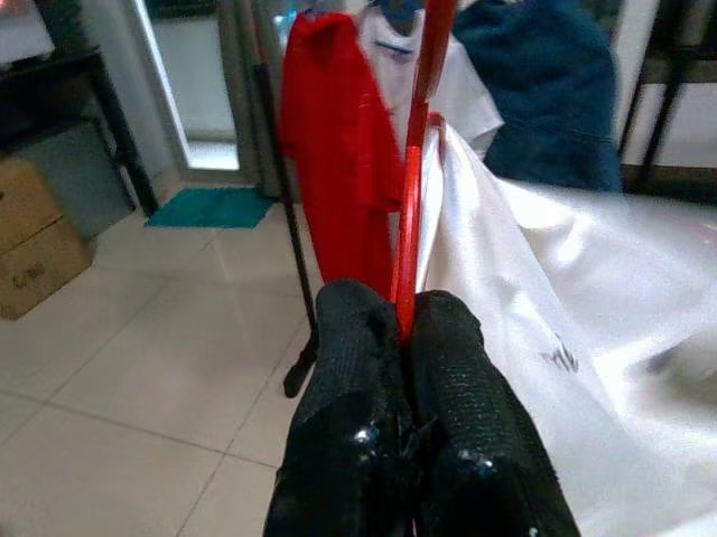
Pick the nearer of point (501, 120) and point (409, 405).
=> point (409, 405)
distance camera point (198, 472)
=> 89.3 cm
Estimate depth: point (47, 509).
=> 87.0 cm
